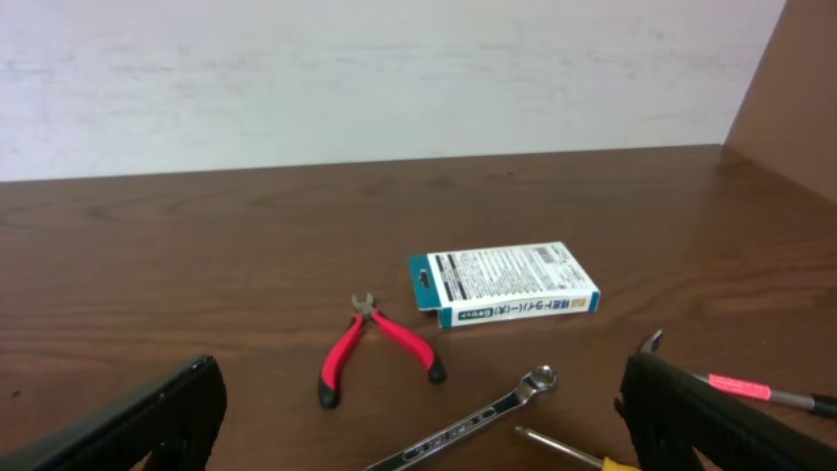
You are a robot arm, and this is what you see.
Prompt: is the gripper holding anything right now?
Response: No, the fingers are apart with nothing gripped between them.

Prompt: I want to know the distance between the gripper fingertips and the pliers seen at (406,339). Report lengths in inches. Leave out the unit.
Response: 8.9

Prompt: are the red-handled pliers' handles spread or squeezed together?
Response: spread apart

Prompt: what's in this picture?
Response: A dark wood-look surface with several hand tools and a small blue and white box on it, in front of a pale wall, with two black gripper fingers at the bottom edge.

